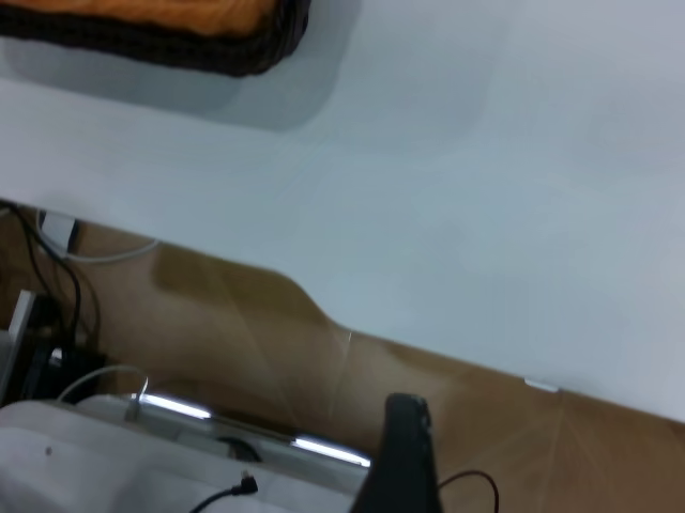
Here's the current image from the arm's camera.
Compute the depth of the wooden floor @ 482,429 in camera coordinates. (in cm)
108.9 cm or so.
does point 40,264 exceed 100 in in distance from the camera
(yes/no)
no
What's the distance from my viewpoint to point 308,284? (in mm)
Looks like 442 mm.
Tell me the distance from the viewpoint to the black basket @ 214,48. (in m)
Maybe 0.414 m.
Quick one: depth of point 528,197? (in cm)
It's 42.8 cm away.
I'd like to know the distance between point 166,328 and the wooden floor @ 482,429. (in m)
0.575 m
